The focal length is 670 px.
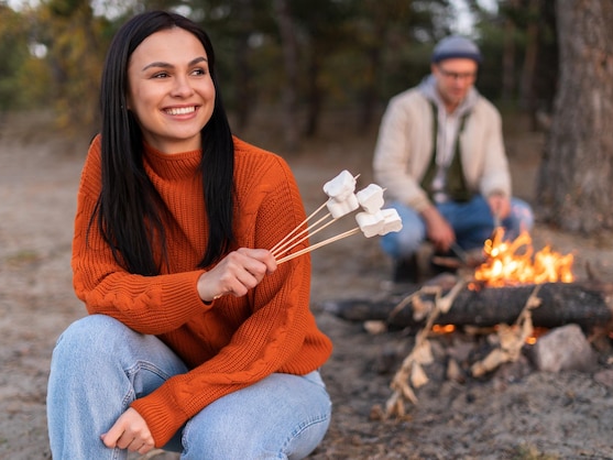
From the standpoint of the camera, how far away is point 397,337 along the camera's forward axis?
3615 millimetres

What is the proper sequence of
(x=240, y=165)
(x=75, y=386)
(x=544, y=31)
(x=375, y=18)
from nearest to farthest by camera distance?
(x=75, y=386), (x=240, y=165), (x=544, y=31), (x=375, y=18)

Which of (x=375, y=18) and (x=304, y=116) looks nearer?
(x=375, y=18)

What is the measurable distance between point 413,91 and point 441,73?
0.98 feet

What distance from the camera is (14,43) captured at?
13366mm

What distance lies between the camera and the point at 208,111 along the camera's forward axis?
2.05 metres

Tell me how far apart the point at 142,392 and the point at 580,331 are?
2.05 meters

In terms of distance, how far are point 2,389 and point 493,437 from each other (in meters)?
2.18

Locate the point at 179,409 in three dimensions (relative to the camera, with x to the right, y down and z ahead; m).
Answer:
(-0.34, 0.48, 1.79)

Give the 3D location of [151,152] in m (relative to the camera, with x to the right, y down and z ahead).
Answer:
(-0.48, -0.24, 2.08)

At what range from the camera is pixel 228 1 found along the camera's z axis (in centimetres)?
1225

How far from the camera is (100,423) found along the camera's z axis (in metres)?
1.75

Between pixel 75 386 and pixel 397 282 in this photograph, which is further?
pixel 397 282

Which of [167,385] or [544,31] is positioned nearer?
[167,385]

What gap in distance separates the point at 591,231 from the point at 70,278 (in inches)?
158

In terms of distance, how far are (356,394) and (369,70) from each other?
993 centimetres

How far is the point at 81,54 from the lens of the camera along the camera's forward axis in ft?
41.1

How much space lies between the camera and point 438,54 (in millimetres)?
4081

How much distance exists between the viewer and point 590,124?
17.2 ft

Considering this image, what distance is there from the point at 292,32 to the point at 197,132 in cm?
950

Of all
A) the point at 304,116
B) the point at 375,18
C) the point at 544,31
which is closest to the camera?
the point at 544,31

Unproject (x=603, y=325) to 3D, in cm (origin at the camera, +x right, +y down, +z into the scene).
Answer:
(134, 43, 307)

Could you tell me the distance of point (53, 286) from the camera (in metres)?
4.86
